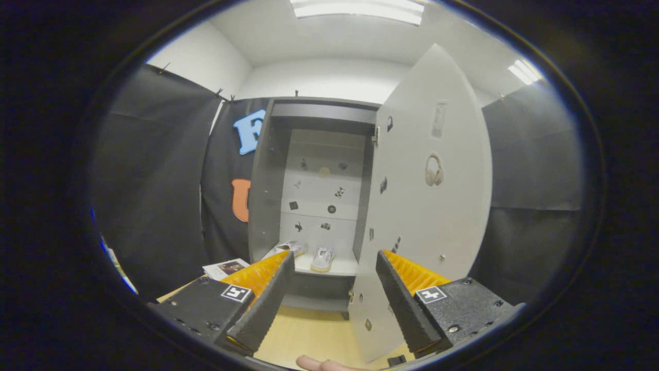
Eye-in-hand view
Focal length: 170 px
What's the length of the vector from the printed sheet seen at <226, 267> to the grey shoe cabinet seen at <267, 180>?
630 millimetres
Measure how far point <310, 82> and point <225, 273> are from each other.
1595 millimetres
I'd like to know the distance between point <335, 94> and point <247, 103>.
666 millimetres
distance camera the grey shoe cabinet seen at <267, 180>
561 millimetres
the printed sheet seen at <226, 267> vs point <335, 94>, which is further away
point <335, 94>
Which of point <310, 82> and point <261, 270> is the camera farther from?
point <310, 82>
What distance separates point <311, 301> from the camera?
508 millimetres
